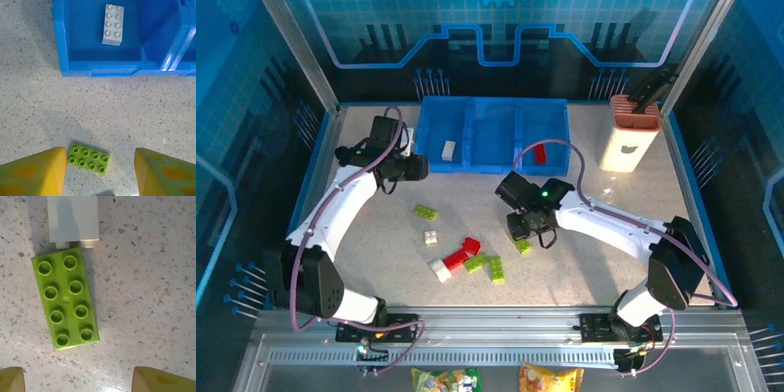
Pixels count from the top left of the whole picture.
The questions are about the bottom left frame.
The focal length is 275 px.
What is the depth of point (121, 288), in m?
0.20
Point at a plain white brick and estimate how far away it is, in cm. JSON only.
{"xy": [72, 210], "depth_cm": 17.1}
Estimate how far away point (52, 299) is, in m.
0.17
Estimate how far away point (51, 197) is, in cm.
17.0
